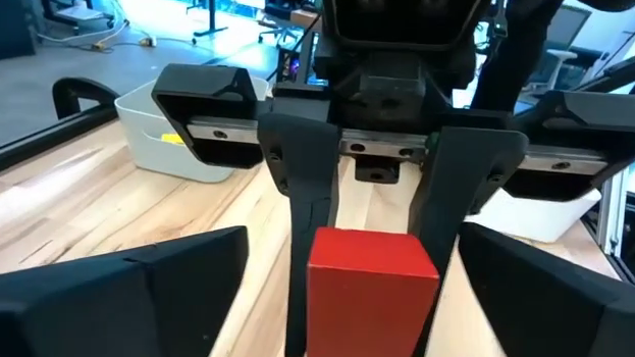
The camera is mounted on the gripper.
Question: In this picture, how far from the camera is the spot at (335,114)? Use centimeters.
Answer: Roughly 13.2 centimetres

Question: Which would the camera see as farther away: the spot at (391,212) or the spot at (21,221)?
Answer: The spot at (391,212)

Question: the depth at the spot at (269,224)? Use centimeters.
Answer: Roughly 37.6 centimetres

Question: what depth is the spot at (72,35) at
Use centimeters.
Answer: Roughly 330.3 centimetres

